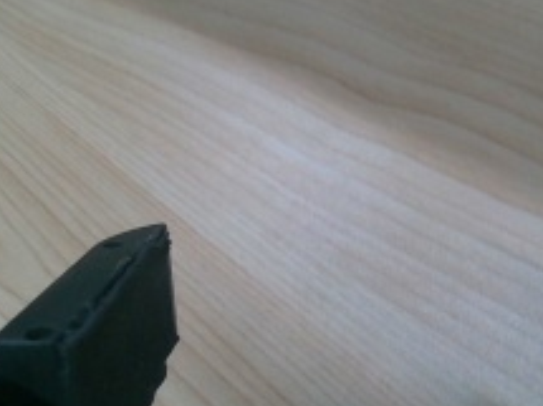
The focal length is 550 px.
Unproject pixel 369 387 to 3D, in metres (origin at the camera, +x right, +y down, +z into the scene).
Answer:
(0.023, 0.043, 0.125)

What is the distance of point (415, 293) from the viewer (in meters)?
0.14

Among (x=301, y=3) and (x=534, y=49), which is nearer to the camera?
(x=534, y=49)

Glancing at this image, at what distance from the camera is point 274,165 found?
167mm

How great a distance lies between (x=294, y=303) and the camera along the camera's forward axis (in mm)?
140

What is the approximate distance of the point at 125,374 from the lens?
0.254 ft

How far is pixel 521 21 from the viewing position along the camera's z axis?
0.19 meters

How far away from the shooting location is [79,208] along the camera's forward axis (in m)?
0.17

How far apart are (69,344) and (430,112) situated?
0.450 feet

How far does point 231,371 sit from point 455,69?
12.2 centimetres

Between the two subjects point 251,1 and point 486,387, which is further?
point 251,1

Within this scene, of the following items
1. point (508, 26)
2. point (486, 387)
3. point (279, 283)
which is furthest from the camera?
point (508, 26)

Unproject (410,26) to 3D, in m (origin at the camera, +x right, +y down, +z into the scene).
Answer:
(0.051, -0.064, 0.196)

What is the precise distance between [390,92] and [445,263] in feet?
0.22

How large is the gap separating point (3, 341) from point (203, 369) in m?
0.07

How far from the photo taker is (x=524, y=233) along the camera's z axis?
14.2 cm

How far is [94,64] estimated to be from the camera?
206mm

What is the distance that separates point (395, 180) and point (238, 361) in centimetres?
6.8

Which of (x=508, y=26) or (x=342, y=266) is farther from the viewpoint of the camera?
(x=508, y=26)

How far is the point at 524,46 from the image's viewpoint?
0.599ft

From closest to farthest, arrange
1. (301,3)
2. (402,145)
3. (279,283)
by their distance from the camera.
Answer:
(279,283) < (402,145) < (301,3)

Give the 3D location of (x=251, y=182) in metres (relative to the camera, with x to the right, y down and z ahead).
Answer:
(-0.005, -0.006, 0.165)

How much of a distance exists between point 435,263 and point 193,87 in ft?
0.34
